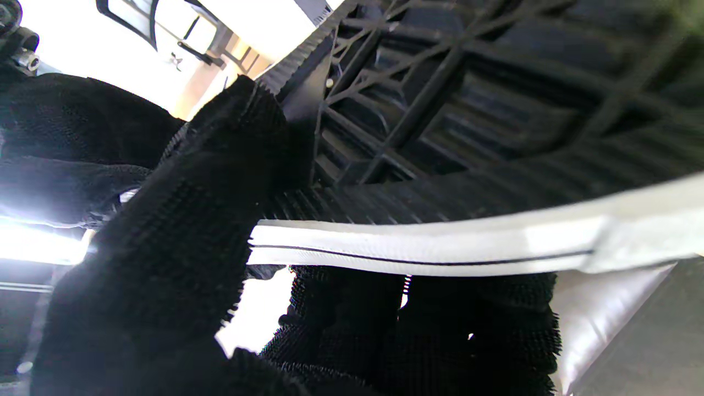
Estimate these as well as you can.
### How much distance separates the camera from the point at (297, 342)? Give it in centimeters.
10.9 centimeters from the camera.

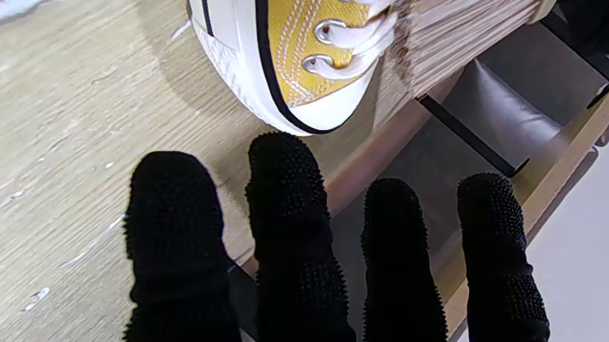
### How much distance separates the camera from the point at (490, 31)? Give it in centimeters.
18.9 centimeters from the camera.

